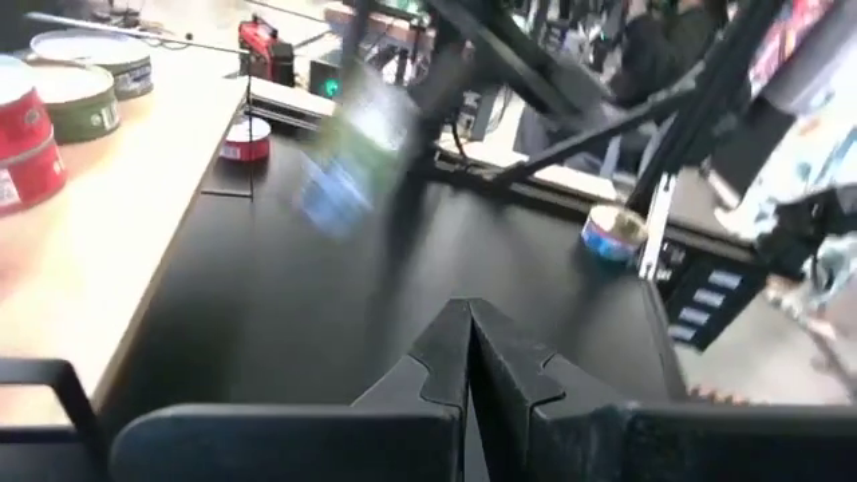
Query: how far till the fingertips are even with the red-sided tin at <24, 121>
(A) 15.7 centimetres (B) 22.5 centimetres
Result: A
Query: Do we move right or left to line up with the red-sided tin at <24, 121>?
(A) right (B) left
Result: B
